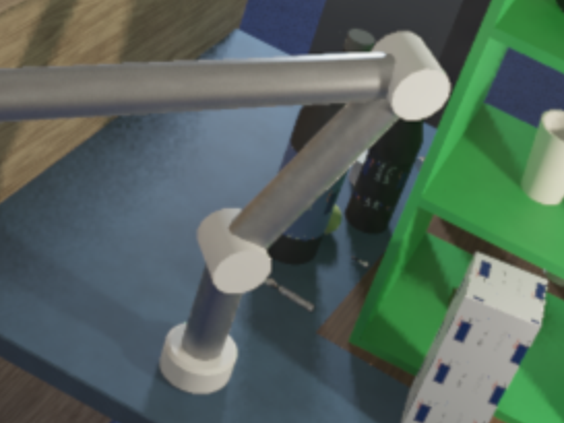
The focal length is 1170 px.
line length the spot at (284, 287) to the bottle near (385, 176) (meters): 0.20
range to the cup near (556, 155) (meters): 1.20
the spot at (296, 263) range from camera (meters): 1.41
